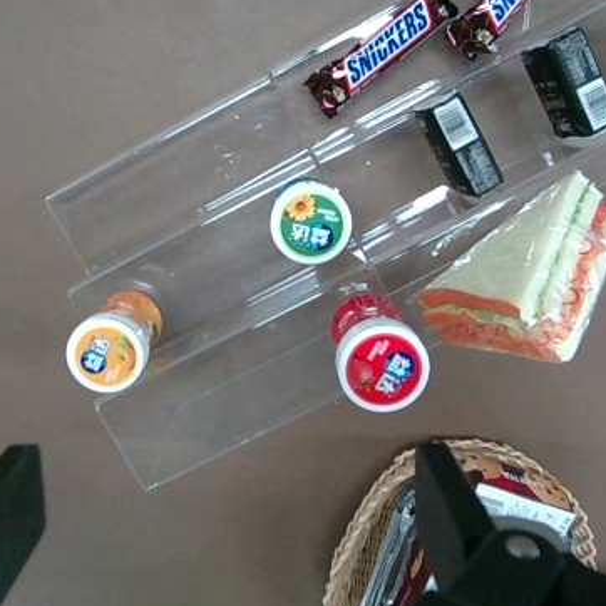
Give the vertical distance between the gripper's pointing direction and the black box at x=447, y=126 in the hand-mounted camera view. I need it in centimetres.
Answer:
It's 8.6 centimetres up.
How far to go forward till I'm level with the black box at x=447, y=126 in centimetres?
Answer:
Around 31.1 centimetres to go.
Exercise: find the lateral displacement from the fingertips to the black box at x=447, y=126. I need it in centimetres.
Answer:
12.9 centimetres to the right, more or less.
